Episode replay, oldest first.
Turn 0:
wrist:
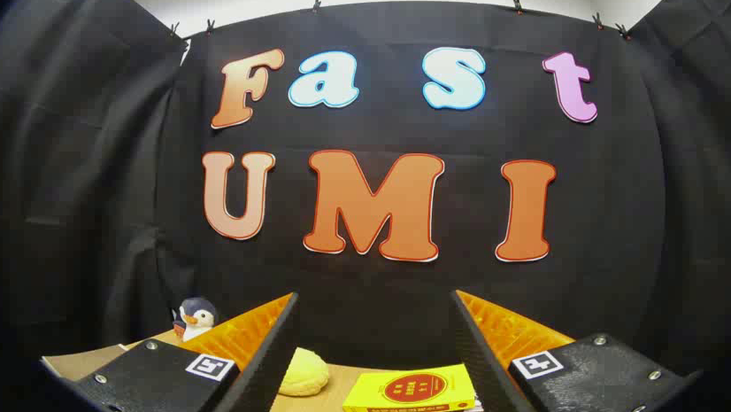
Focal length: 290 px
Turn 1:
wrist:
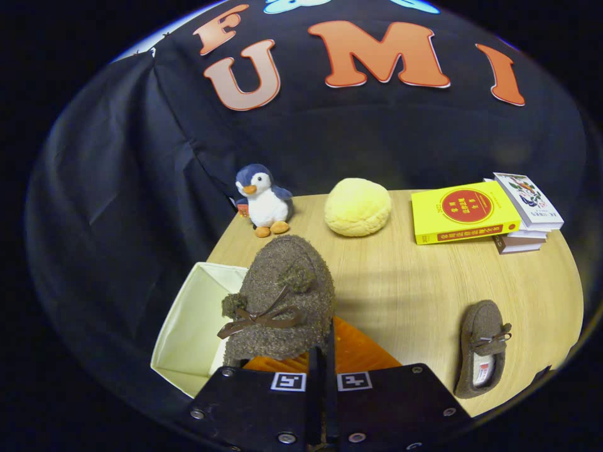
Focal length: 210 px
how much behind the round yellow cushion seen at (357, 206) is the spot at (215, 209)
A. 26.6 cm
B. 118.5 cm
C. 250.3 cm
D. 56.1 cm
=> D
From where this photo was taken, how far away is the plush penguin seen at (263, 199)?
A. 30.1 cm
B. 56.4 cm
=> B
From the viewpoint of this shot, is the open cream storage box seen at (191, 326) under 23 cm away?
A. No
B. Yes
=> A
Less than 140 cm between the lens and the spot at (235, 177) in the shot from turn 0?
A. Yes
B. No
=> A
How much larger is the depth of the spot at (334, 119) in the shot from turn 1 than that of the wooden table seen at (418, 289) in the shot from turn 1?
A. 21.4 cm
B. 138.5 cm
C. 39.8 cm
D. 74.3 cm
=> A
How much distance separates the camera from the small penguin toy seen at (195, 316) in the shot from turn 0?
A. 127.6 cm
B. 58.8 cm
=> B
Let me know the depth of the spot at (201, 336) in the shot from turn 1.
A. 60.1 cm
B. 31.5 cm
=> B
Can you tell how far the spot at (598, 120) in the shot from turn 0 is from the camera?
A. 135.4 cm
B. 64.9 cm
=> B
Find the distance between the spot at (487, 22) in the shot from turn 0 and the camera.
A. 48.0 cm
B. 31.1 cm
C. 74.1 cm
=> C
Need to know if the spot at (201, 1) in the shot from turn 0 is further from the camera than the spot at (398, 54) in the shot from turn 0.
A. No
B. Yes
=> B
